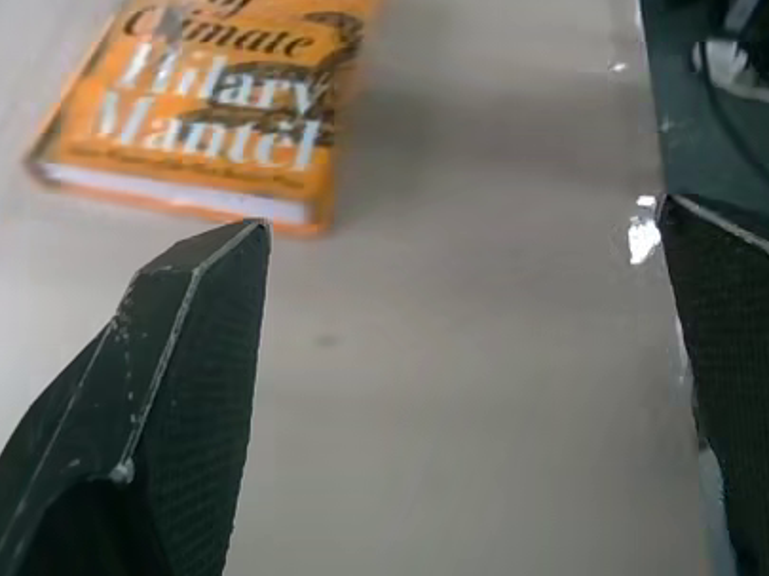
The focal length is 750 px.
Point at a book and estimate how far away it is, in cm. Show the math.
Pixel: (207, 99)
Endpoints: (103, 34), (354, 94)
Span in the image = √((354 - 103)² + (94 - 34)²) = 258 px
Real span ≈ 14.4 cm
Distance = focal length × real span / span in the image = 750 × 14.4 / 258 = 41.9 cm
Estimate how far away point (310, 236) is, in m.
0.383
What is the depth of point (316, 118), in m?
0.384
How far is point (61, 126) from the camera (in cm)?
37.9
